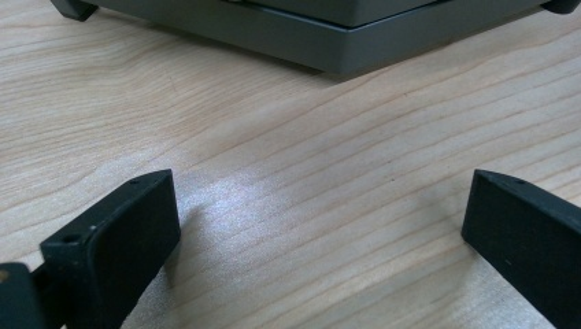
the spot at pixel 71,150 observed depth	4.4 in
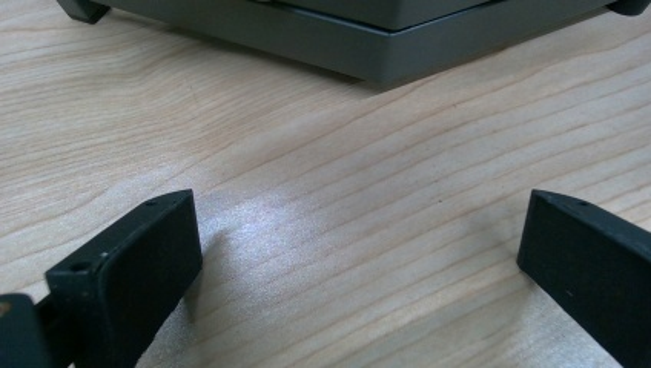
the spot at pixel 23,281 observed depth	3.7 in
